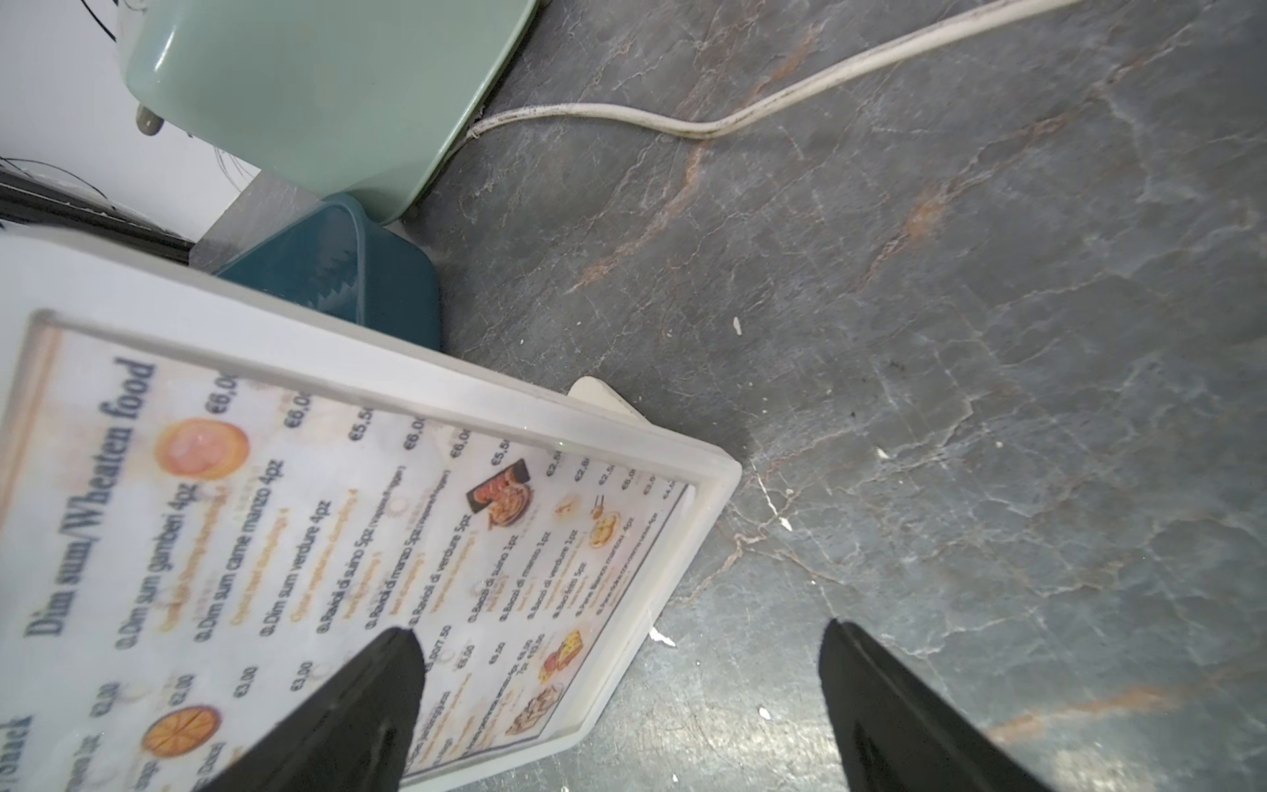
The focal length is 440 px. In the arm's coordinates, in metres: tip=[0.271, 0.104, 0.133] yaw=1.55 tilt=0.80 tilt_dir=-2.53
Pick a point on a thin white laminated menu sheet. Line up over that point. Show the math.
Thin white laminated menu sheet: at (239, 518)
Going straight down, the gripper lands at: (769, 554)
Gap right in the image: about -0.074 m
Gap up in the image: about 0.024 m
Image right, in the arm's axes = (cos(yaw), sin(yaw)) = (cos(1.55), sin(1.55)) = (0.021, 1.000)
Image up, in the arm's axes = (-sin(yaw), cos(yaw)) = (-1.000, 0.021)
Move = gap right * image right + gap up * image up = -0.074 * (0.021, 1.000) + 0.024 * (-1.000, 0.021) = (-0.026, -0.073) m
Target = tip + move = (0.271, 0.104) + (-0.026, -0.073) = (0.245, 0.031) m
Length of the move = sqrt((-0.026)^2 + (-0.073)^2) = 0.077 m
Lined up to begin with (within 0.02 m)? 0.077 >= 0.02, so no
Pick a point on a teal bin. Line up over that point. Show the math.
Teal bin: at (336, 265)
Going straight down, the gripper lands at: (769, 554)
Gap right in the image: about -0.338 m
Gap up in the image: about 0.193 m
Image right, in the arm's axes = (cos(yaw), sin(yaw)) = (cos(1.55), sin(1.55)) = (0.021, 1.000)
Image up, in the arm's axes = (-sin(yaw), cos(yaw)) = (-1.000, 0.021)
Move = gap right * image right + gap up * image up = -0.338 * (0.021, 1.000) + 0.193 * (-1.000, 0.021) = (-0.200, -0.334) m
Target = tip + move = (0.271, 0.104) + (-0.200, -0.334) = (0.071, -0.230) m
Length of the move = sqrt((-0.200)^2 + (-0.334)^2) = 0.389 m
Lined up to begin with (within 0.02 m)? 0.389 >= 0.02, so no
